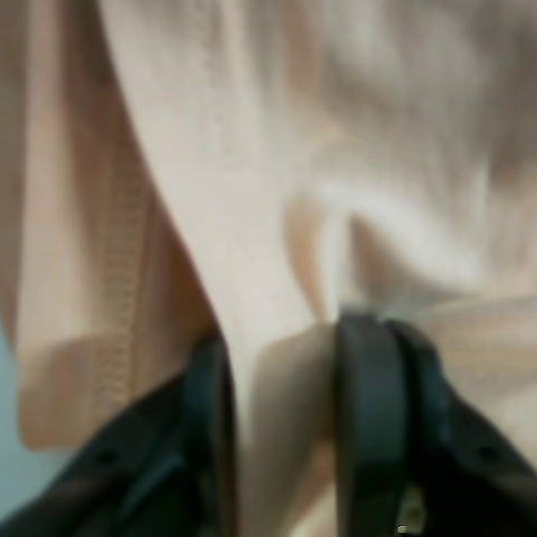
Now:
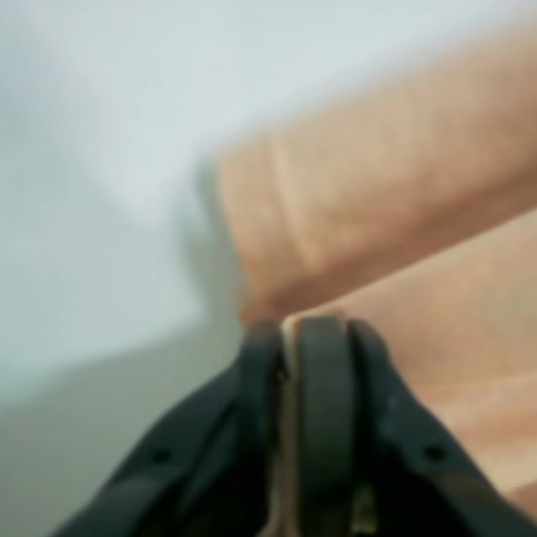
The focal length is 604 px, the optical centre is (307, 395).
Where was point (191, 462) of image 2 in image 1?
on the gripper
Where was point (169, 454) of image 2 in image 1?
on the gripper
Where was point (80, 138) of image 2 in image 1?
out of view
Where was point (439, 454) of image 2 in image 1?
on the gripper
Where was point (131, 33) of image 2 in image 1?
out of view
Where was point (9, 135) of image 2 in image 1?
out of view
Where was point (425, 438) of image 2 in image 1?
on the gripper
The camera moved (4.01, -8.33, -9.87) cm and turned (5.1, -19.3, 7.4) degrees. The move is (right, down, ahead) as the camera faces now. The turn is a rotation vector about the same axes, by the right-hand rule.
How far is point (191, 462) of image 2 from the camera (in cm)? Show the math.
Match in image 1: it moves with the camera, so can't triangulate
Depth ≈ 8.4 cm
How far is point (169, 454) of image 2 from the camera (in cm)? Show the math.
Match in image 1: it moves with the camera, so can't triangulate
Depth ≈ 8.6 cm
